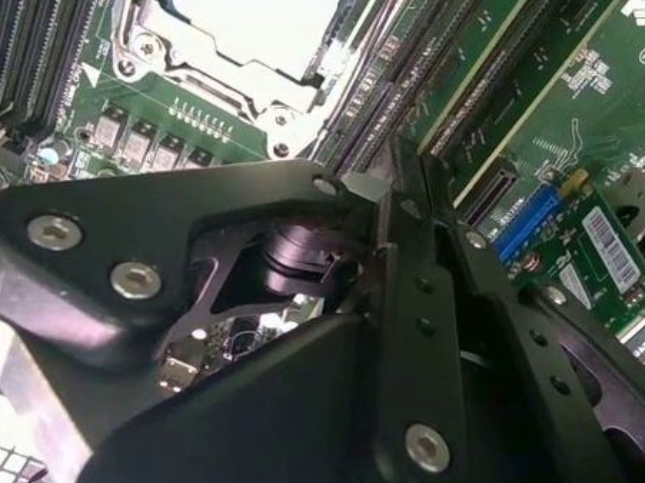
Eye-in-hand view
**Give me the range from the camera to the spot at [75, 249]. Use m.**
0.075 m.

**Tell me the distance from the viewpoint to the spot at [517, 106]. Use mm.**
151 mm.

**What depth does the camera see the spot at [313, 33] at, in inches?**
6.5 in.

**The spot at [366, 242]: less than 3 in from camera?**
No.

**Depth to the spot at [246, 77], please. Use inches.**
6.9 in.

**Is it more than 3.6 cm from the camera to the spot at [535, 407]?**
Yes.

